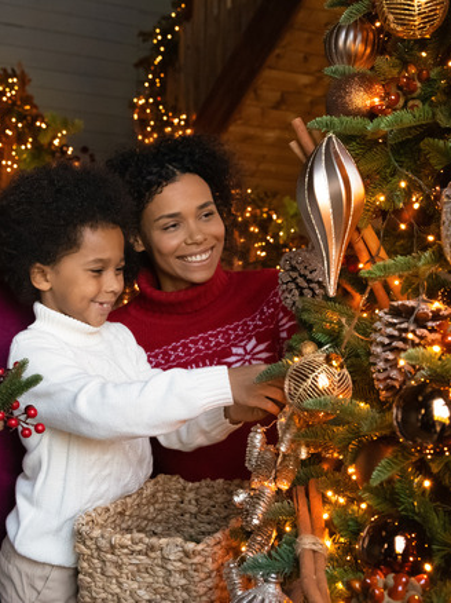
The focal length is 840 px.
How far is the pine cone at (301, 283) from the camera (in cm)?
137.2
